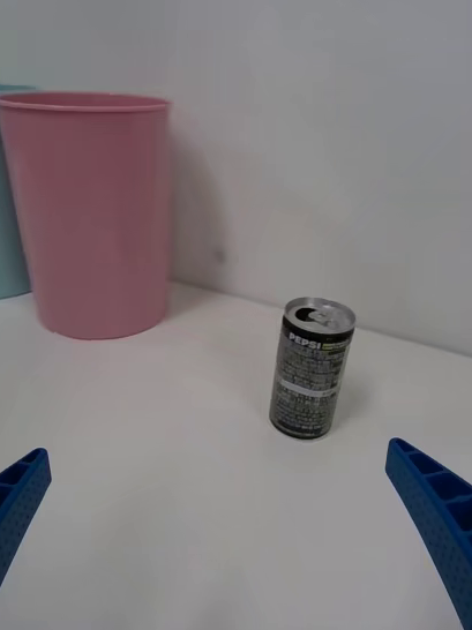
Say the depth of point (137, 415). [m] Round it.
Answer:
It's roughly 0.37 m from the lens.
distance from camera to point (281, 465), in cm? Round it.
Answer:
33 cm from the camera.
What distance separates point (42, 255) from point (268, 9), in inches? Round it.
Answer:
Straight line: 12 in.
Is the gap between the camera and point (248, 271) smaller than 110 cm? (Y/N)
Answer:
Y.
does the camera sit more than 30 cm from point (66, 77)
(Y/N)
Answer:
Y.
